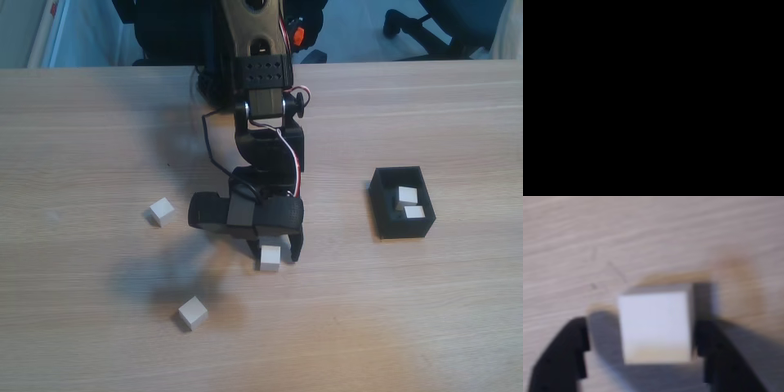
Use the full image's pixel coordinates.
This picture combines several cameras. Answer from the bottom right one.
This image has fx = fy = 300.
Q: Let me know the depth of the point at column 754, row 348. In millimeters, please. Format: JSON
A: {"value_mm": 122}
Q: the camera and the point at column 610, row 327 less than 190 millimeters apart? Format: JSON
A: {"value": true}
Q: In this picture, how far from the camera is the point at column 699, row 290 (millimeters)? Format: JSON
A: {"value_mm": 121}
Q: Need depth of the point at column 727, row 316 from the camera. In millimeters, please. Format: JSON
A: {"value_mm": 121}
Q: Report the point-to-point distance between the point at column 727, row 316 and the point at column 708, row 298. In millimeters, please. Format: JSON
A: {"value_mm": 11}
